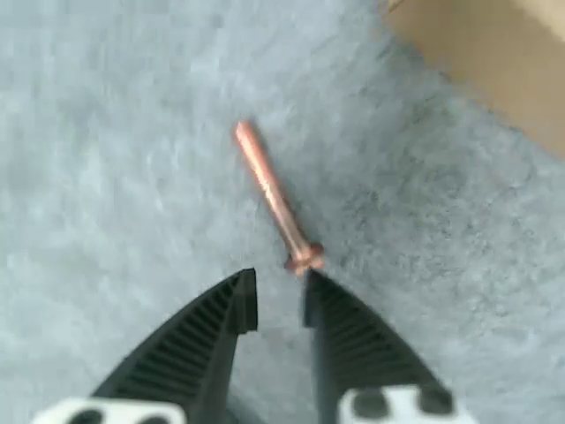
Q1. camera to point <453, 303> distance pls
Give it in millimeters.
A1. 214 millimeters

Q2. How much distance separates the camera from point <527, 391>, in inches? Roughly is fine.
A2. 9 inches

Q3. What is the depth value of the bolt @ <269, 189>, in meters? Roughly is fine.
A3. 0.18 meters

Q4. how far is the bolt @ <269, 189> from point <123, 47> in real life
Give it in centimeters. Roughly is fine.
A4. 8 centimeters

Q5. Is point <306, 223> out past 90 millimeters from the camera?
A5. yes

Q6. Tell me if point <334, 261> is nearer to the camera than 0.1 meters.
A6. no

